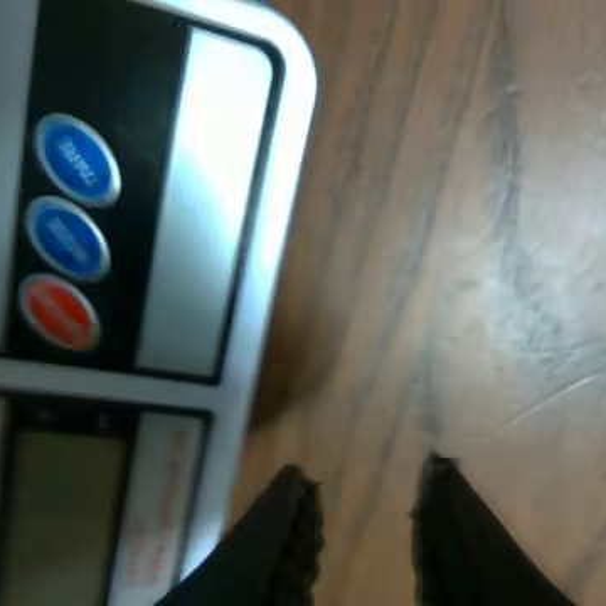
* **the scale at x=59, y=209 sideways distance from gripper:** Left 5 cm.
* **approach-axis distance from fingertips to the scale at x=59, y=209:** 2 cm.
